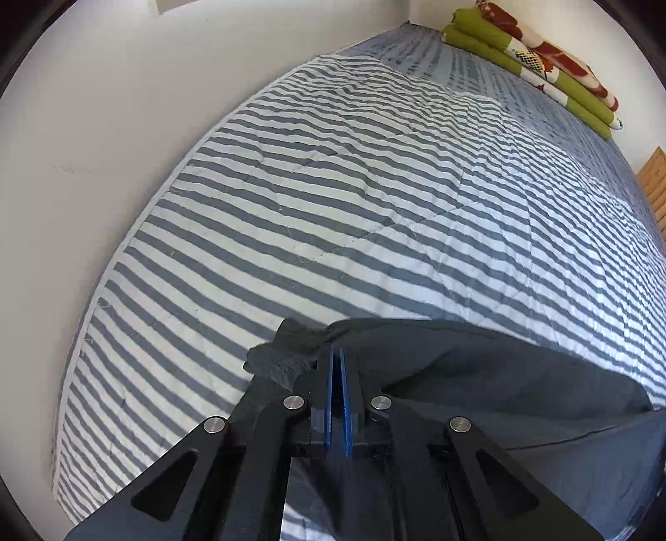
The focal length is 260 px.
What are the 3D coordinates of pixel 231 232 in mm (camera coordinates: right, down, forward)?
(-92, -46, 216)

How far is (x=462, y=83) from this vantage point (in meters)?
0.398

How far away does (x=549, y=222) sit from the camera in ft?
0.817

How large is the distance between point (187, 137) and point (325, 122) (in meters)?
0.175

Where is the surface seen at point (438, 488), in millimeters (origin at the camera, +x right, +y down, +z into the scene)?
(21, 42, 38)

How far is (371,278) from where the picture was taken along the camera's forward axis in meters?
0.205

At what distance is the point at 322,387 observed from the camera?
8.0cm

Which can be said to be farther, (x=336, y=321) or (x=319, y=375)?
(x=336, y=321)

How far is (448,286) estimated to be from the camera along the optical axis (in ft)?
0.693

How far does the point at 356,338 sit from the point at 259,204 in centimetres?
15.3

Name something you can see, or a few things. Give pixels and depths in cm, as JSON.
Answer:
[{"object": "striped bed", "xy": [333, 208], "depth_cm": 23.2}]

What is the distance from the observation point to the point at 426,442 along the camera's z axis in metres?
0.052

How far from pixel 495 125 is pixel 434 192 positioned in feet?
0.845

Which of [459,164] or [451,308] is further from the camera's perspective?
[459,164]

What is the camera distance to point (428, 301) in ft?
0.657

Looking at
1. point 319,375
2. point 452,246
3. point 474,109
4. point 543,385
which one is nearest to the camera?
point 319,375

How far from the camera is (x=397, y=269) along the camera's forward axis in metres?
0.210

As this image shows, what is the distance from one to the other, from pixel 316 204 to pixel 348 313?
0.354 feet
